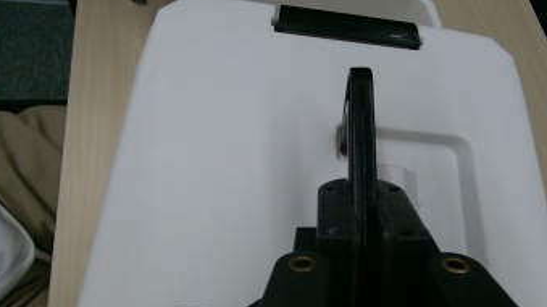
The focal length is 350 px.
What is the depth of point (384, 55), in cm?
16.3
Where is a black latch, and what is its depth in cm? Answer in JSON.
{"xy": [347, 26], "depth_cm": 16.2}
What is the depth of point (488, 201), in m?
0.135
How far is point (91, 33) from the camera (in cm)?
36.3
